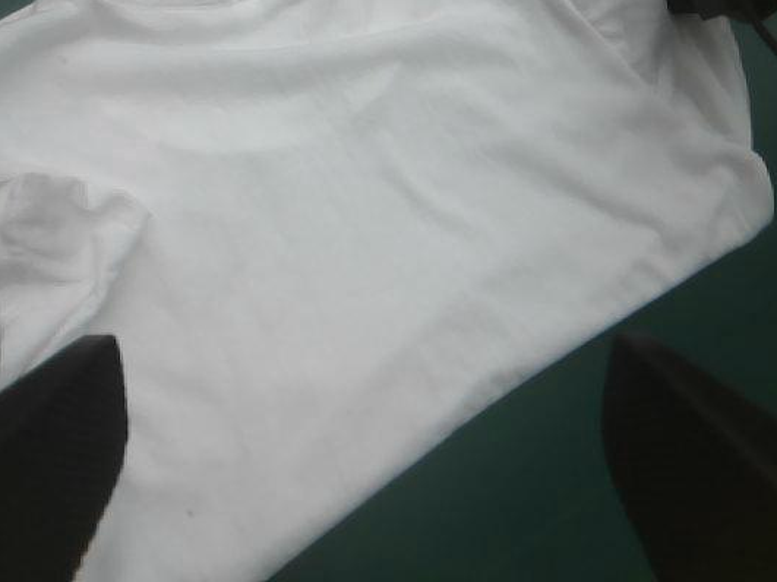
fingers to the fabric near column 335, row 136 how far
(in centimetres) Just the number. 26.7
